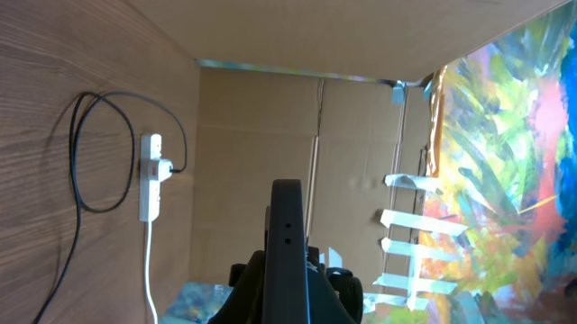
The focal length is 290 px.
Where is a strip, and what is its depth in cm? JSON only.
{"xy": [401, 219], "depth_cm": 109.2}
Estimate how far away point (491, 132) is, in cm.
106.6
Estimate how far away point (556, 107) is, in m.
1.067
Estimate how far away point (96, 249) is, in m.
0.533
